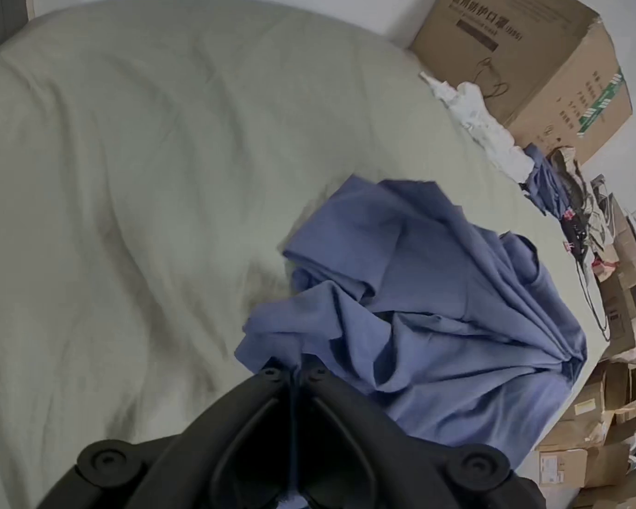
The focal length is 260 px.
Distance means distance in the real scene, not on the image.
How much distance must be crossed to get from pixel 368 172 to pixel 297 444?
256 millimetres

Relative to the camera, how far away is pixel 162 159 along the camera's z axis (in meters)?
0.191

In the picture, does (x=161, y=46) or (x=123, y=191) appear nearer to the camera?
(x=123, y=191)

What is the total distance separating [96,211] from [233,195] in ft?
0.376

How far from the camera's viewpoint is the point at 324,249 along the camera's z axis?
19.8cm

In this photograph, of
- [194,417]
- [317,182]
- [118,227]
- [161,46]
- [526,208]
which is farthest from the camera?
[526,208]

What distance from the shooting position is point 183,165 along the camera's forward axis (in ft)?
0.643

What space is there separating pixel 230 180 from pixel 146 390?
17.1 cm

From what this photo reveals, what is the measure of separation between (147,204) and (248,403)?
170 mm

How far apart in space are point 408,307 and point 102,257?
0.762ft

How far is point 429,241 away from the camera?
0.755 ft

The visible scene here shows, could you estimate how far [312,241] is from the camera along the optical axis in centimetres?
19.9

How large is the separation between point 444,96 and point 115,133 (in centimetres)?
68.0

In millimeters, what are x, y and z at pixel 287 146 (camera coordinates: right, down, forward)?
(-30, -108, 248)

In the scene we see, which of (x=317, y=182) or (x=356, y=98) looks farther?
(x=356, y=98)

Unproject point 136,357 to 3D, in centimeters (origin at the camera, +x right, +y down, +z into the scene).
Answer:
(-11.0, 6.5, 12.9)

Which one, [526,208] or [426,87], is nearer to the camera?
[526,208]

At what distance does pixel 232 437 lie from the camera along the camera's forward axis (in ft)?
0.185

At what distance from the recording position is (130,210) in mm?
163

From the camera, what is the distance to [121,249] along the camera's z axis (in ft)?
0.493

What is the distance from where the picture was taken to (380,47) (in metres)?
0.610

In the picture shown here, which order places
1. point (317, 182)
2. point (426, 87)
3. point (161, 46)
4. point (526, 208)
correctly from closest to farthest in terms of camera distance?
point (317, 182) < point (161, 46) < point (526, 208) < point (426, 87)

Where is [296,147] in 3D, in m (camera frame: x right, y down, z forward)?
(-0.021, -0.109, 0.252)
